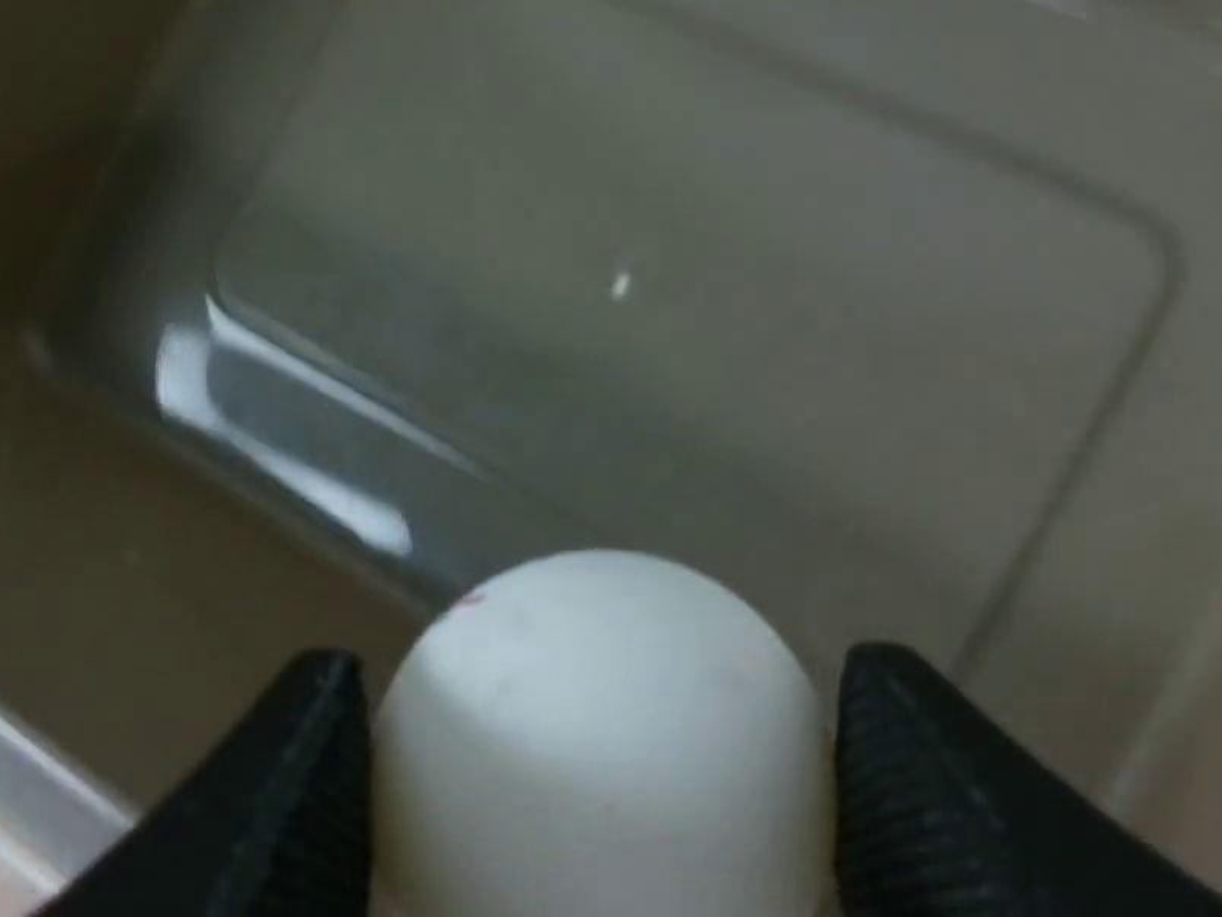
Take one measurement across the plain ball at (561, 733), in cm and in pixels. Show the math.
Physical span ≈ 3.5 cm
Edge pixels: (376, 733), (825, 733)
Span in pixels = 825 - 376 = 449 px
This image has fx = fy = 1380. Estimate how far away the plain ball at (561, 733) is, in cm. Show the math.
Distance = focal length * physical span / span in pixels = 1380 * 3.5 / 449 = 10.8 cm
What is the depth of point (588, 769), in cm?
9.7
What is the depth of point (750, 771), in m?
0.10
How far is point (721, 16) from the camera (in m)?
0.27
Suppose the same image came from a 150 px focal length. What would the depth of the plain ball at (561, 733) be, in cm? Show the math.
Distance = focal length * physical span / span in pixels = 150 * 3.5 / 449 = 1.2 cm
